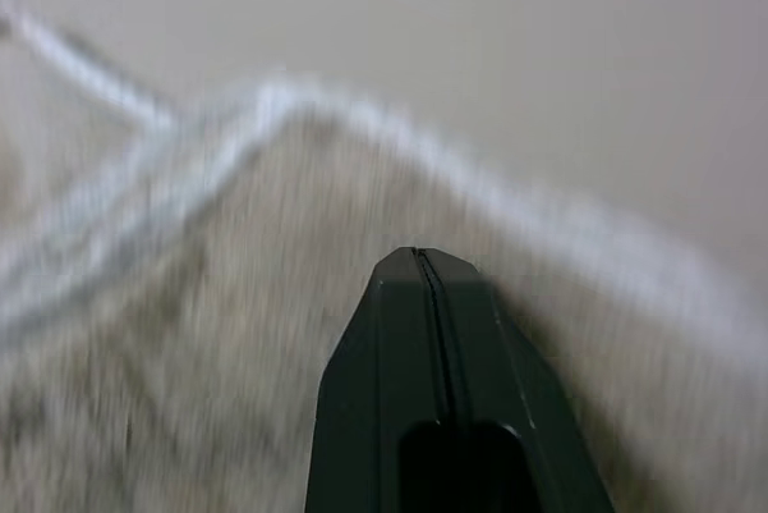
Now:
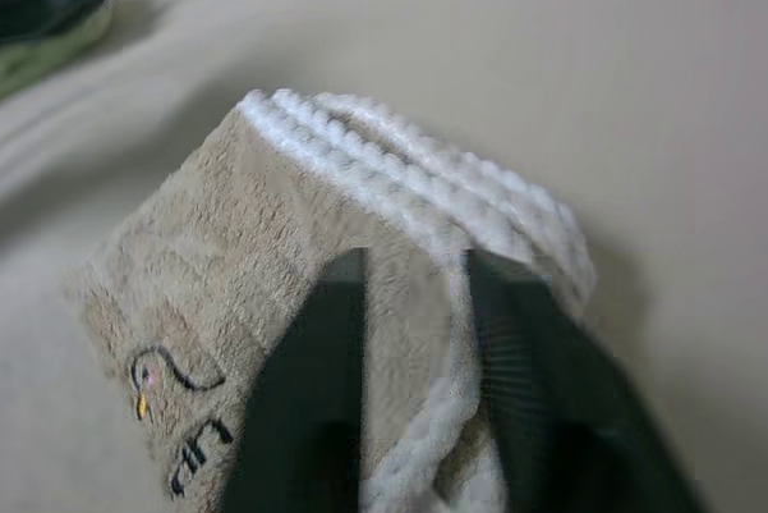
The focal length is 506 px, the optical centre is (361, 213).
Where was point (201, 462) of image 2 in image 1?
out of view
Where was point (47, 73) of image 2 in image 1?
out of view
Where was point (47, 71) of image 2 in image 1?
out of view
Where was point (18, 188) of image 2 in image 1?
out of view
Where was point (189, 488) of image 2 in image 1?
out of view
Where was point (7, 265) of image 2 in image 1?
out of view
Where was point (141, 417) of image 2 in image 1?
out of view
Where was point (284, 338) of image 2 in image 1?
on the gripper
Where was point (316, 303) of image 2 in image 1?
on the gripper
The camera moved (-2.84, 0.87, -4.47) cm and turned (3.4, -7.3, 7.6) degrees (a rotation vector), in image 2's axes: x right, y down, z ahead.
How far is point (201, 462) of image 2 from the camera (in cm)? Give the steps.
In image 1: out of view, so can't triangulate
Depth by eye ≈ 12.9 cm
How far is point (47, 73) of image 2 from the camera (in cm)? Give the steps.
In image 1: out of view, so can't triangulate
Depth by eye ≈ 39.9 cm
